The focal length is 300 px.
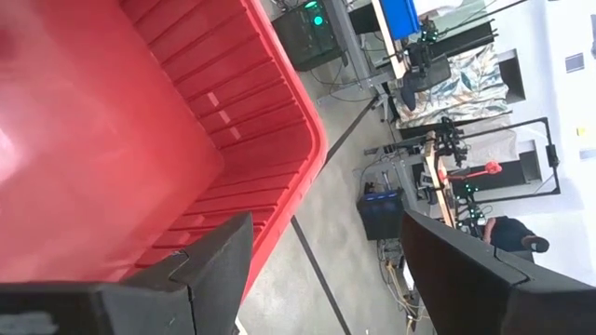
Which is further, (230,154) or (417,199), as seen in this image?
(417,199)

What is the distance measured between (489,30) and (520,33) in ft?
2.90

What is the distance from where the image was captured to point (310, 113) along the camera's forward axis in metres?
0.44

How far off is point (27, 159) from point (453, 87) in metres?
4.88

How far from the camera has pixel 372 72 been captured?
9.238 feet

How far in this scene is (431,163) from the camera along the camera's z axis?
9.653ft

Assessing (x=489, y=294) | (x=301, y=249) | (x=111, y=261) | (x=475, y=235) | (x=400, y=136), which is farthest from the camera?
(x=400, y=136)

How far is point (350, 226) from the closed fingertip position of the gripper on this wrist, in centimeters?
303.0

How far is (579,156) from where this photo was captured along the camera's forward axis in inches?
160.49

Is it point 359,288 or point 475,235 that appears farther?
point 475,235

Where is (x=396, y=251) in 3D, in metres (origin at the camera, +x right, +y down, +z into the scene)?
(1.151, 0.972, 3.575)

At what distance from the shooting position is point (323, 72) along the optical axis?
312.5cm

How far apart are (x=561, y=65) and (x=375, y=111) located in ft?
7.84

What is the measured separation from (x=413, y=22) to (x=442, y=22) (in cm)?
120.8

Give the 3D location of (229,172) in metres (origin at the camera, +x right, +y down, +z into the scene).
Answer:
(-0.118, 0.005, 0.520)

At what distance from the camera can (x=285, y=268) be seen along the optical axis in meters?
2.12

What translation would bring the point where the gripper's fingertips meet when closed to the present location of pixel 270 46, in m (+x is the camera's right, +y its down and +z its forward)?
(-0.048, -0.182, 0.295)

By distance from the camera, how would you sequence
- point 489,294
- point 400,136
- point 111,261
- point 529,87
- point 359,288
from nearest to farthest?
point 489,294 < point 111,261 < point 359,288 < point 529,87 < point 400,136

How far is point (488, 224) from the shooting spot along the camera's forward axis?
345.7cm

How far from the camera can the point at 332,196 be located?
2871mm

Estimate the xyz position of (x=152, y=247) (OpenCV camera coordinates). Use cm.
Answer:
(-19.4, 10.4, 40.0)

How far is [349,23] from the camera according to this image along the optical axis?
250.7 centimetres

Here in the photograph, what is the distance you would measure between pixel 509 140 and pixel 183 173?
421.9 cm

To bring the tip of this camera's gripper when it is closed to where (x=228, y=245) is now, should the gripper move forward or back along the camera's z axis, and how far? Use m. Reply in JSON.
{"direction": "back", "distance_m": 0.030}

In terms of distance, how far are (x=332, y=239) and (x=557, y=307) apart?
2.74 metres

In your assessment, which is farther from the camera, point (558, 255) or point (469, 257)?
point (558, 255)

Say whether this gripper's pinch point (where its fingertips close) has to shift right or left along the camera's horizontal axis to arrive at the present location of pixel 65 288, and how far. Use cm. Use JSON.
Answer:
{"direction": "left", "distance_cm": 3.9}
